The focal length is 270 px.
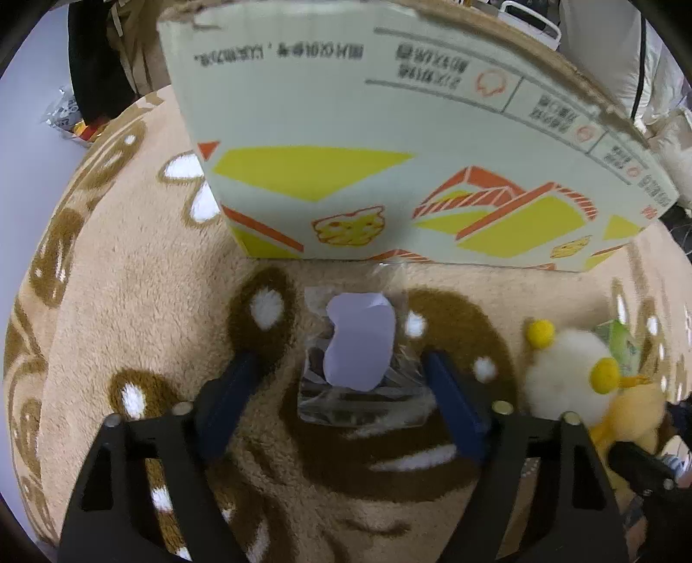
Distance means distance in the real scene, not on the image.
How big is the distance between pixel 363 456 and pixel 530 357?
0.104m

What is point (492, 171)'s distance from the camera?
0.225ft

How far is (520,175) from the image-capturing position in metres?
0.068

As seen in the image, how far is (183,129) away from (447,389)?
25.4cm

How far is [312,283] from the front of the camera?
4.94 inches

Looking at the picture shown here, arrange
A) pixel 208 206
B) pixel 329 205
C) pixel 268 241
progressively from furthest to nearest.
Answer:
1. pixel 208 206
2. pixel 268 241
3. pixel 329 205

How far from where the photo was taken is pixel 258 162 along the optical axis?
0.221ft

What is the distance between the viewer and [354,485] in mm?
98

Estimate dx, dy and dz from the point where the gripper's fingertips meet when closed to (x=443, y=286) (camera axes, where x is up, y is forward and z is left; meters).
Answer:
(0.032, 0.000, -0.052)

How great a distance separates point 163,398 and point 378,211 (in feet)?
0.423

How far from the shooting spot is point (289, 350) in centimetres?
11.5

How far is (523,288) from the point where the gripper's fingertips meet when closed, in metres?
0.114

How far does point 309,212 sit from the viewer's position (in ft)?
0.301

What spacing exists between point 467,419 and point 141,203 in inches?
8.41

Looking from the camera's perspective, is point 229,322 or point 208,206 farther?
point 208,206

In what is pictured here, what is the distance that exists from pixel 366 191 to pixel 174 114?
0.236m

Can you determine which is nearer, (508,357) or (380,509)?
(380,509)

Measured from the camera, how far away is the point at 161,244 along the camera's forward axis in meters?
0.127

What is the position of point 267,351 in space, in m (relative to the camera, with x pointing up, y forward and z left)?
(-0.031, 0.114, 0.033)

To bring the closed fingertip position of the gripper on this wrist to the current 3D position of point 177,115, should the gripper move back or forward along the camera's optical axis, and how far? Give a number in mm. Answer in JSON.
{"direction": "forward", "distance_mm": 50}

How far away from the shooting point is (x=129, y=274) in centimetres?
12.0

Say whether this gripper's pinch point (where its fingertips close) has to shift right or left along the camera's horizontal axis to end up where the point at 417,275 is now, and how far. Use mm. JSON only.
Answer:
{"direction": "right", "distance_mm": 38}

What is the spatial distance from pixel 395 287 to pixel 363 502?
108mm

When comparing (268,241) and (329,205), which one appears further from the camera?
(268,241)

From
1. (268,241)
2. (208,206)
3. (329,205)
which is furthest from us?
(208,206)

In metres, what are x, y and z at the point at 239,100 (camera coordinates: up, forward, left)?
(0.042, 0.047, 0.023)

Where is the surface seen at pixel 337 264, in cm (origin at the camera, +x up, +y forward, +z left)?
(0.9, 12.9, 0.2)
